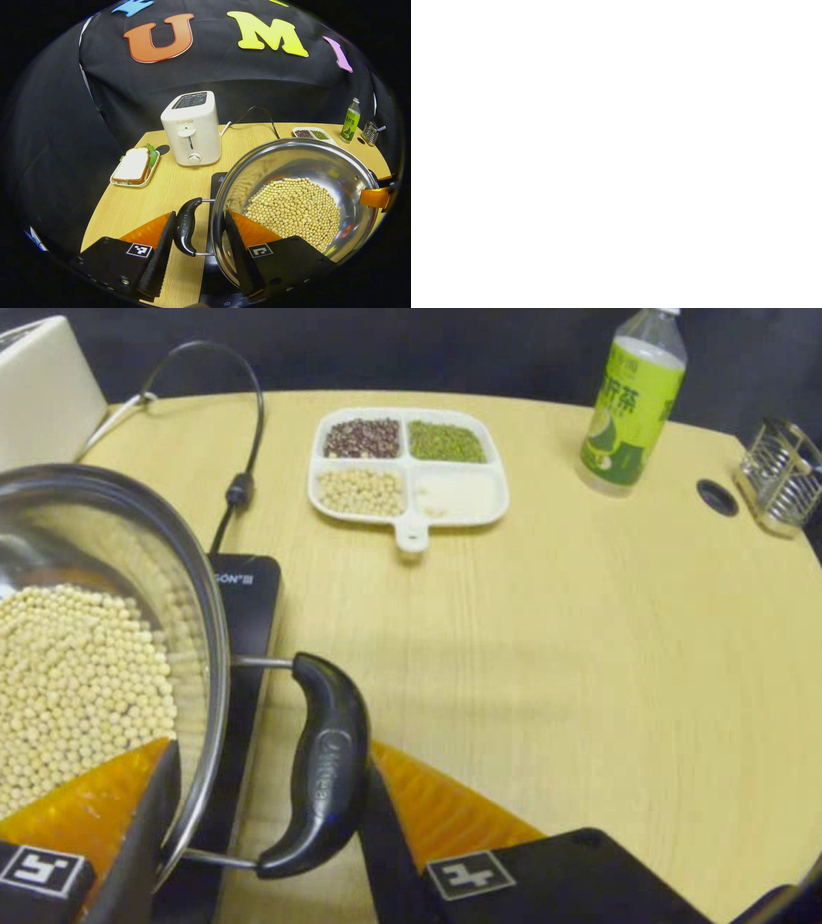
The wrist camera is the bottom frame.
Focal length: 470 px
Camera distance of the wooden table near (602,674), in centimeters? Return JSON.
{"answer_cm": 28.6}
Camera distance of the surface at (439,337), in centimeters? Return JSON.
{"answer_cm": 47.2}
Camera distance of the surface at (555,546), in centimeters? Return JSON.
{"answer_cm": 34.3}
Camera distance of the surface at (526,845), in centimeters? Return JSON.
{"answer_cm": 8.8}
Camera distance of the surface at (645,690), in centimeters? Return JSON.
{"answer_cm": 28.2}
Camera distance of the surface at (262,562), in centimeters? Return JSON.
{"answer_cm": 23.8}
